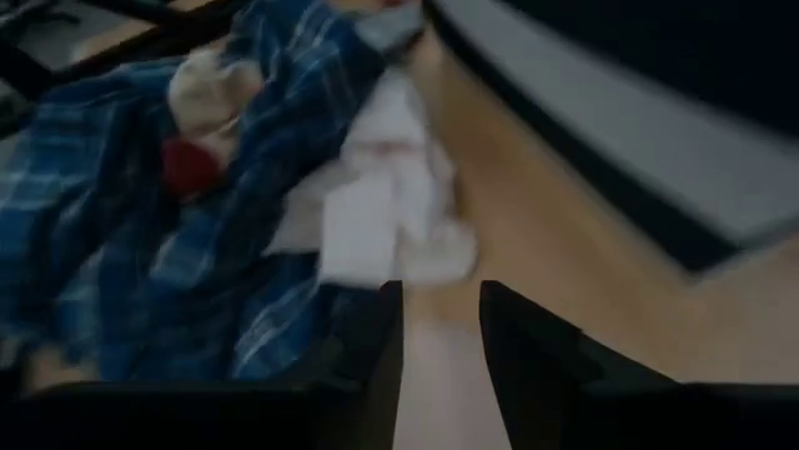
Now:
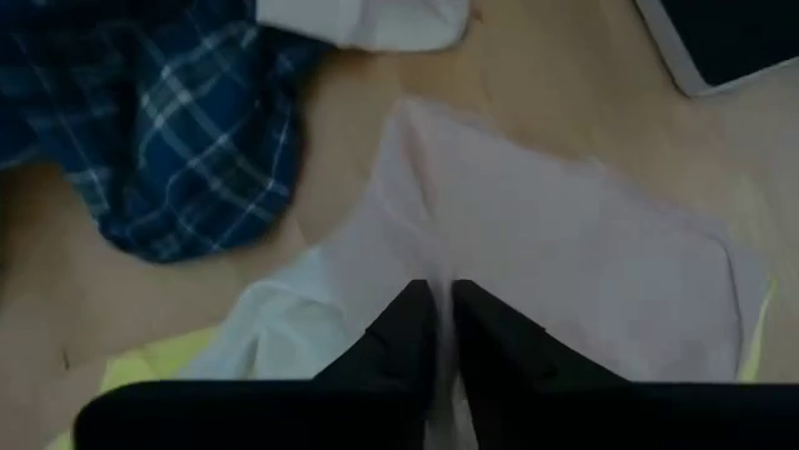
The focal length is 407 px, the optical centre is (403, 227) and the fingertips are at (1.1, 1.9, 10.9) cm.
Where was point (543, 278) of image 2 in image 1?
out of view
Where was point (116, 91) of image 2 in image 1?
[223, 337]
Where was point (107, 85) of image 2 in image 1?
[220, 332]
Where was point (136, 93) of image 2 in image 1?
[238, 334]
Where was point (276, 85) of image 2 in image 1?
[336, 318]
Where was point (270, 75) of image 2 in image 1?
[332, 311]
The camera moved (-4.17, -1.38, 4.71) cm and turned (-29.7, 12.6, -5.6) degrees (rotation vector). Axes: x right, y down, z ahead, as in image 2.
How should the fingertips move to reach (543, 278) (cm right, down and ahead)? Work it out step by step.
Same point in image 1: out of view, so can't triangulate
Depth ≈ 17.3 cm
Right of the camera = (x - centre x) · depth / focal length = (543 - 403) · 17.3 / 407 = 6.0 cm
Down from the camera = (y - centre y) · depth / focal length = (278 - 227) · 17.3 / 407 = 2.2 cm
Offset = (right, down, depth) - fingertips = (6.0, 2.2, 17.3) - (1.1, 1.9, 10.9) = (4.9, 0.3, 6.4) cm
Between the fingers? no
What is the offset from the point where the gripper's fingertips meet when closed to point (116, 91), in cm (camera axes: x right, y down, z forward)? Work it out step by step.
Same point in image 1: (223, 337)
Lens distortion: small, but the point shifts too little to triangulate reliably
Depth ≈ 20.3 cm
Right of the camera ≈ -14.5 cm
Down from the camera ≈ -6.9 cm
Offset = (right, down, depth) - fingertips = (-14.5, -6.9, 20.3) - (1.1, 1.9, 10.9) = (-15.6, -8.8, 9.4) cm
Between the fingers? no
